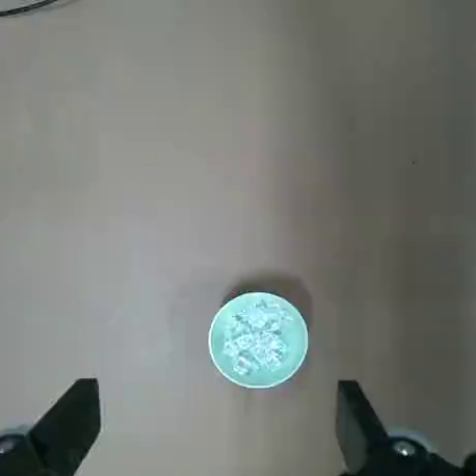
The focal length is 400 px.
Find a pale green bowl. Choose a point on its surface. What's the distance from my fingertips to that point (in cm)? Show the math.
Where the fingertips would meet: at (220, 386), depth ≈ 15.6 cm
Pale green bowl: at (294, 332), depth ≈ 57.1 cm
Ahead = object depth − fingertip depth = 57.1 − 15.6 = 41.5 cm
Right of the fingertips ≈ 8.3 cm
Down from the fingertips ≈ 5.8 cm
Total distance = √(ahead² + right² + down²) = √(41.5² + 8.3² + 5.8²) = 42.7 cm
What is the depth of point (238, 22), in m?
0.552
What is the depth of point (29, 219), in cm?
58.0
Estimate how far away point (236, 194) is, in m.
0.579
